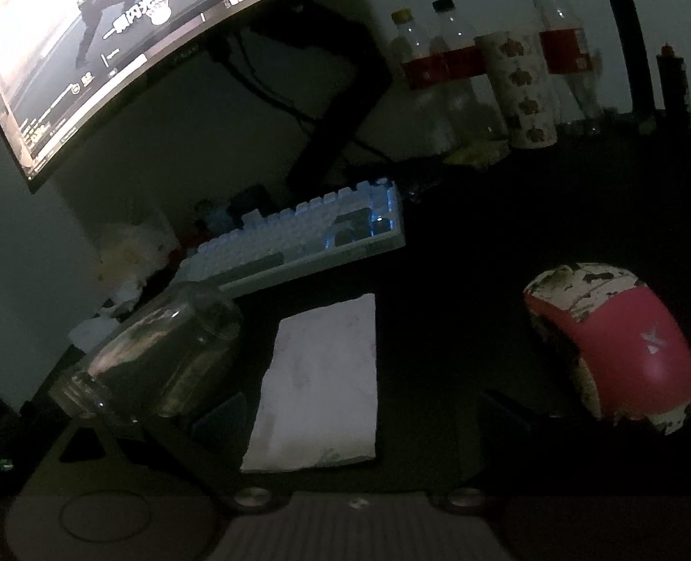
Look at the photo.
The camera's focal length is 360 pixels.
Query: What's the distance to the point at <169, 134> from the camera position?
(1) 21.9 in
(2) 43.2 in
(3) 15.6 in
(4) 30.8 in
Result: 1
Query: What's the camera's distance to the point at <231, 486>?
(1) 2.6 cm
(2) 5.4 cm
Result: 2
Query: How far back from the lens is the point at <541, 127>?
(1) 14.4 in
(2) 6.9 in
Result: 1
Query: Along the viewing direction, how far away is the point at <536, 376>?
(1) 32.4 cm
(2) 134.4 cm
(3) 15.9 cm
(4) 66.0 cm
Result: 3
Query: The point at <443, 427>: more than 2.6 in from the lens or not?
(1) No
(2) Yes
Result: 2
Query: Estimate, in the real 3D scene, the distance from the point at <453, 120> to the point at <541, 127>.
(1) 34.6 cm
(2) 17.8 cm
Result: 2
